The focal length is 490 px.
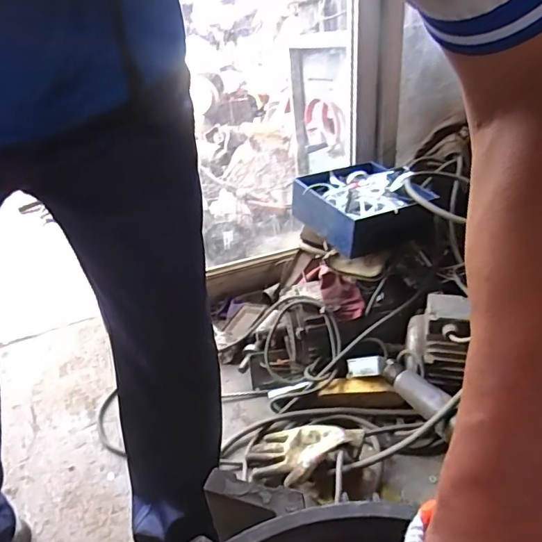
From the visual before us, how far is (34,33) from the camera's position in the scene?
43.2 cm

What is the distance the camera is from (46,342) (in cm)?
124.3

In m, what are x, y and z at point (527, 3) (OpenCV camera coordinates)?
(0.110, -0.115, 0.211)

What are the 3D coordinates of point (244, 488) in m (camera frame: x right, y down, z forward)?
(-0.023, 0.194, 0.439)

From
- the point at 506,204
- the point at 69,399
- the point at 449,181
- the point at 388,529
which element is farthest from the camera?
the point at 449,181

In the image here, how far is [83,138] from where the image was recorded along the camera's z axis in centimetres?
48.2

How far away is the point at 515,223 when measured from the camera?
24.2 cm

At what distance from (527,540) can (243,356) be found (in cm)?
89.9

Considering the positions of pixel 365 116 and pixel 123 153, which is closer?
pixel 123 153

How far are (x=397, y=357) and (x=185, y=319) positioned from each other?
59.1 centimetres

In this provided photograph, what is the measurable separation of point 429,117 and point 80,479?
49.89 inches

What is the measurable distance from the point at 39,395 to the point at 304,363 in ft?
1.978

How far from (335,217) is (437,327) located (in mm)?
302

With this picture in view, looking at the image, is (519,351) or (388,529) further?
(388,529)

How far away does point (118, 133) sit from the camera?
0.483 meters

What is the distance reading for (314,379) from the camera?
39.38 inches

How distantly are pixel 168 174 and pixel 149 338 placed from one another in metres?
0.181

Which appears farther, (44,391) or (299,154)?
(299,154)

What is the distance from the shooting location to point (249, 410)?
1022 mm

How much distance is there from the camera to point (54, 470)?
93.6cm

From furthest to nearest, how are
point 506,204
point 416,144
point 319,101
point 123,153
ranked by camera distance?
point 319,101 → point 416,144 → point 123,153 → point 506,204

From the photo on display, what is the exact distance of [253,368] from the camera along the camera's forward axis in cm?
106.3

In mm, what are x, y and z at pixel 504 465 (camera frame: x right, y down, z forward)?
(119, 99, 250)
